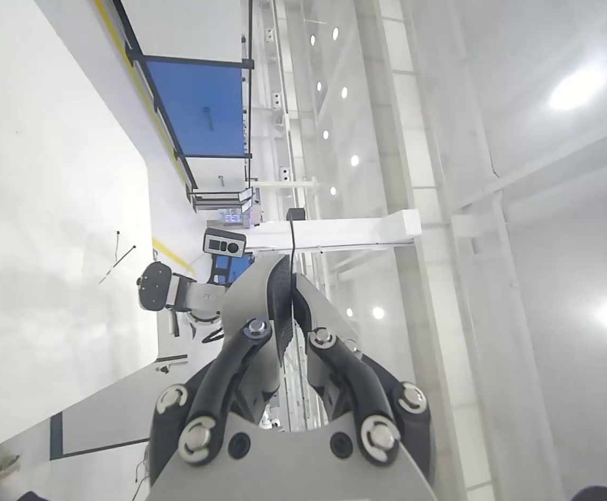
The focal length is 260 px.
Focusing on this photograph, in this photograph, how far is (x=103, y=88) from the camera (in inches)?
66.36

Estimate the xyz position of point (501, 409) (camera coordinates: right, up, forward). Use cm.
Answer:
(214.0, -171.2, 251.9)

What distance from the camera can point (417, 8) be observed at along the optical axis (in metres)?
3.782

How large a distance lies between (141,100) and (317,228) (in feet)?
7.808

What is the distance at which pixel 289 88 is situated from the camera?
533.6 centimetres

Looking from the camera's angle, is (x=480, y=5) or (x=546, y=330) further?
(x=480, y=5)

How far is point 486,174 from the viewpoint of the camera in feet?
9.754

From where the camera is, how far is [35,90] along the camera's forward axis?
32.7 cm

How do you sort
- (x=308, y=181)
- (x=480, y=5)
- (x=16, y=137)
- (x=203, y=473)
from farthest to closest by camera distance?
(x=308, y=181)
(x=480, y=5)
(x=16, y=137)
(x=203, y=473)

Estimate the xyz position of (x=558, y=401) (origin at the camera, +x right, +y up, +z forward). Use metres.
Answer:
(2.267, -1.338, 2.062)

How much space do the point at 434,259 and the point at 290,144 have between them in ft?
12.508

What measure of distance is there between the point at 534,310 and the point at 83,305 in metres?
3.289

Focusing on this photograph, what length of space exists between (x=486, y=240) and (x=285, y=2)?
5.952 meters

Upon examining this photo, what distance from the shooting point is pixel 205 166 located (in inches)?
144.63

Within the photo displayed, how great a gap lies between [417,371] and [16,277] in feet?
13.929

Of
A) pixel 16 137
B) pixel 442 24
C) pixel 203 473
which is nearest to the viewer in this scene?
pixel 203 473

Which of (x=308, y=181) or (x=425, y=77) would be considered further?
(x=308, y=181)

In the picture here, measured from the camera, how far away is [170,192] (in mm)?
2974

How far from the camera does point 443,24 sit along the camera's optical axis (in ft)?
11.108

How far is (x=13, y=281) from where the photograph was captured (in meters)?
0.256

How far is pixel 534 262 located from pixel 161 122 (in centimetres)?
420.8

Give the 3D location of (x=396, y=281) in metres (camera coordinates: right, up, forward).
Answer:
(1.495, -0.521, 3.915)
